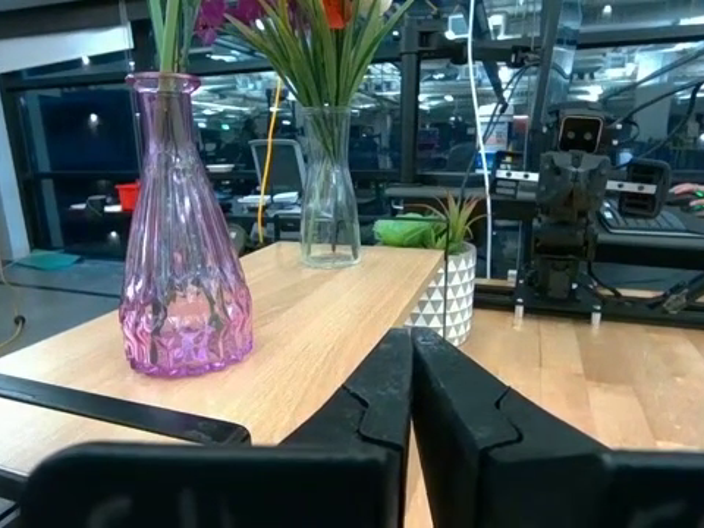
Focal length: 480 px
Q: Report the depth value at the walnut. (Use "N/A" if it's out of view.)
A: N/A
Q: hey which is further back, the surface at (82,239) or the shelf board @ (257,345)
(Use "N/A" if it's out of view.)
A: the surface at (82,239)
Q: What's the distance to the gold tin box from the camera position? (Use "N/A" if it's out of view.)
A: N/A
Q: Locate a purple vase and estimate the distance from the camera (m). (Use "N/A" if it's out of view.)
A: (182,233), 0.231 meters
